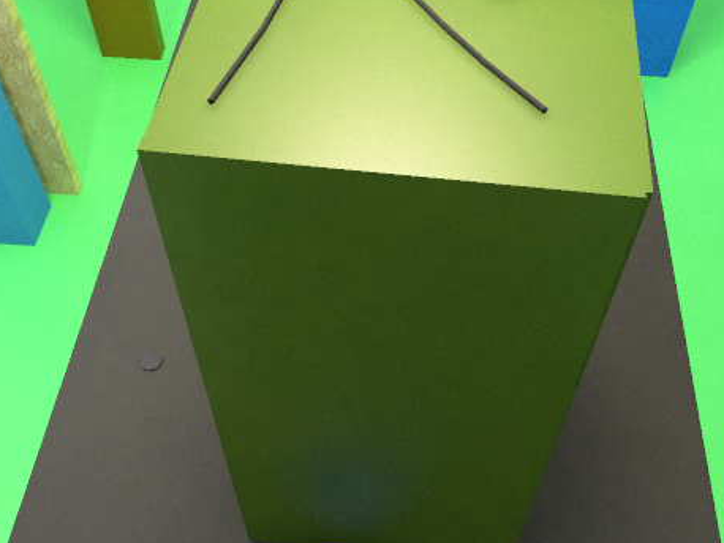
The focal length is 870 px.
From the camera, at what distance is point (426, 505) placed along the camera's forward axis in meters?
0.66

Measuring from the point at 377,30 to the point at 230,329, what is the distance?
185 mm

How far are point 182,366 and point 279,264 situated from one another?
0.46m

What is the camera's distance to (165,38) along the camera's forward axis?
2.60 m

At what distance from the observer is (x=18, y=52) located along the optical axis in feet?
6.11

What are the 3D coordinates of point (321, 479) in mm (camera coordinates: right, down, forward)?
(-30, 154, 647)

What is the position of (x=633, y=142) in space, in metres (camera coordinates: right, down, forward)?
(0.124, -0.059, 0.394)

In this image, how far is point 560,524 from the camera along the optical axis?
773 mm

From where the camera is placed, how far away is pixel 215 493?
0.79 metres

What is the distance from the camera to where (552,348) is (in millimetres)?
473

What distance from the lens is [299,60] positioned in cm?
42.8

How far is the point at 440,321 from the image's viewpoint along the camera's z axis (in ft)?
1.53

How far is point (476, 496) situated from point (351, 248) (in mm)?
291

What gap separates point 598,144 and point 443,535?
1.376ft

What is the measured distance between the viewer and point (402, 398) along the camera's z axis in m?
0.54

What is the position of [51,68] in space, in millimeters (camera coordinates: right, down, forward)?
(-886, -580, 2515)

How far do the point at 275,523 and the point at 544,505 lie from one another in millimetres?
245
